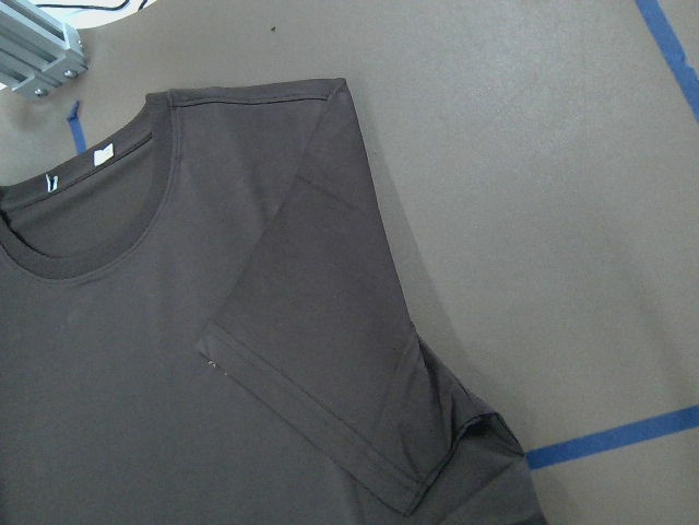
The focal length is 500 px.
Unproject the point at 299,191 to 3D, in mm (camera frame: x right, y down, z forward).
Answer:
(-35, -47, 342)

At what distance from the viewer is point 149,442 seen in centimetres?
35.1

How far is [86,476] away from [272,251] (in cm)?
21.4

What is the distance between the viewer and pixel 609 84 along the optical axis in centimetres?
28.8

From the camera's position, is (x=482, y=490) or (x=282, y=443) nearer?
(x=482, y=490)

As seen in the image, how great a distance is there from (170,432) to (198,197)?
0.166 metres

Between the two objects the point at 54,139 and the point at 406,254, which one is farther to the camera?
the point at 54,139

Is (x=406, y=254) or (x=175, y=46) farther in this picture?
(x=175, y=46)

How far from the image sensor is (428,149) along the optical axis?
12.52 inches

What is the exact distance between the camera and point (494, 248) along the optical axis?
29.6 cm

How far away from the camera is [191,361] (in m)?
0.350

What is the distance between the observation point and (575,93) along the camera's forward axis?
29.4cm

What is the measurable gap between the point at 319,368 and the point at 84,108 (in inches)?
11.61

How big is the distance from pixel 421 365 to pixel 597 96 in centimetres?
18.5

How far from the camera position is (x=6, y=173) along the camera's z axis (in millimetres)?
437

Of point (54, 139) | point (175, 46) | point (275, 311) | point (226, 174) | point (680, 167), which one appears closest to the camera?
point (680, 167)

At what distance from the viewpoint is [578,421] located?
26.9 centimetres

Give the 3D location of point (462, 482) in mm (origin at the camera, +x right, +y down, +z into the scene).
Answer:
(62, 123, 279)

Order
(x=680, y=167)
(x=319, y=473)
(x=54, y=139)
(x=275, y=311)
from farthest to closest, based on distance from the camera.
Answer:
(x=54, y=139) > (x=275, y=311) > (x=319, y=473) > (x=680, y=167)

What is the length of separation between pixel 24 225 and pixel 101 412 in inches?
6.89

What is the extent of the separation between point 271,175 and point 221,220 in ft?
0.159

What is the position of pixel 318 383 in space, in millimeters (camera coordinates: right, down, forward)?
(-20, 77, 316)

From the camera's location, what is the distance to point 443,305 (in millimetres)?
301
